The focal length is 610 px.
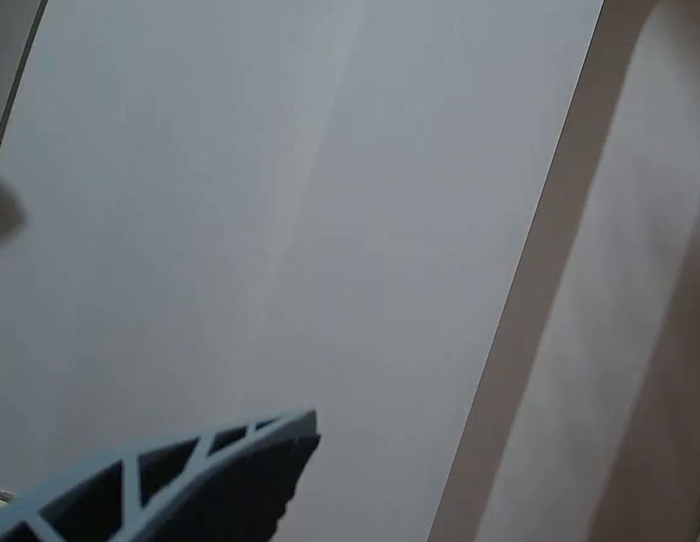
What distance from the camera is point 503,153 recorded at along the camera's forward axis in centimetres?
130.2

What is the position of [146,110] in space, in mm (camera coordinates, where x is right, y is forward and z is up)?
(-497, 1541, 382)

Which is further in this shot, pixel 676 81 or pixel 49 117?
pixel 49 117

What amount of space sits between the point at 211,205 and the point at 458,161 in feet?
2.01

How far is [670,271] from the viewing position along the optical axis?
147.1 cm

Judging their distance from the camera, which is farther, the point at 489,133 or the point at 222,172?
the point at 222,172

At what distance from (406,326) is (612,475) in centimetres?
74.6

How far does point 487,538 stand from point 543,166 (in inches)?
39.49

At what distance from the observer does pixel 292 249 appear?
1.38 metres

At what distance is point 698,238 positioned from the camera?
1.46 metres

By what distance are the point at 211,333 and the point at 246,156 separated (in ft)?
1.44

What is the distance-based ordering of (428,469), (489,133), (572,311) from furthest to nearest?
(572,311), (428,469), (489,133)

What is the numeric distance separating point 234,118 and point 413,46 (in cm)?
47.8

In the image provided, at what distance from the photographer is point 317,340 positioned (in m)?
1.39

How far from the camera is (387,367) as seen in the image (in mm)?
1376

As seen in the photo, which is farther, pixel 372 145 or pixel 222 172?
pixel 222 172

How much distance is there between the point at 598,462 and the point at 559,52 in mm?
1074

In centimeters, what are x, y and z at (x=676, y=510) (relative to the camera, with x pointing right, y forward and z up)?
(88.6, 152.7, -69.1)

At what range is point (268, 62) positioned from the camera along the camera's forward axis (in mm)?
1501

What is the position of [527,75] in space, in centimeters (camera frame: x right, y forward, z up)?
(37.5, 127.9, 43.6)

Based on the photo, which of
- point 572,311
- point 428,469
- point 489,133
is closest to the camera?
point 489,133

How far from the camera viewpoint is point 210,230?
1553 millimetres

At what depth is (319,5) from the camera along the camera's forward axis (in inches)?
58.10
